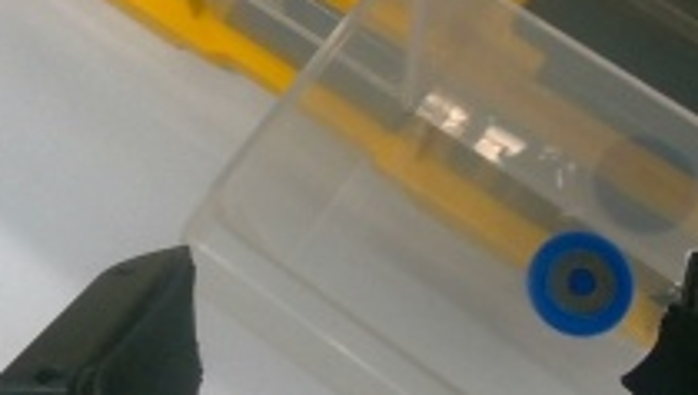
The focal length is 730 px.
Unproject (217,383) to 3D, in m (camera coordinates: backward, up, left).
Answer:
(-0.312, -0.082, 0.057)

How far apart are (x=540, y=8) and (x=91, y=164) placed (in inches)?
8.63

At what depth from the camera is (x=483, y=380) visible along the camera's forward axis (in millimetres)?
310

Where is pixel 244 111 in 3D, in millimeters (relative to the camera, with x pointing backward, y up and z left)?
(-352, 41, 50)

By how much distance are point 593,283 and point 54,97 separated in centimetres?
27.3

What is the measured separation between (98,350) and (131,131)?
0.293 metres

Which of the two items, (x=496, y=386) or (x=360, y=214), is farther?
(x=360, y=214)

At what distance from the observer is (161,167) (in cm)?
34.4

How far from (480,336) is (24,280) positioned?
20.7cm

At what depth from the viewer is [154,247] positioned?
33.2 centimetres

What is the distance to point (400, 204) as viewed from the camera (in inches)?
13.25

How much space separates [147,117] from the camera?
1.155ft

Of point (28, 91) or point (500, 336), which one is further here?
point (28, 91)

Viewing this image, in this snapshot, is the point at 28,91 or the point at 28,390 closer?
the point at 28,390

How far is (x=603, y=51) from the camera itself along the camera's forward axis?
22.3cm

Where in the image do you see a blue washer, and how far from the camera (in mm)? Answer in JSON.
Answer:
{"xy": [580, 287], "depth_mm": 194}

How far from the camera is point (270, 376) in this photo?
31.3cm

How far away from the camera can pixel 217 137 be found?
348mm
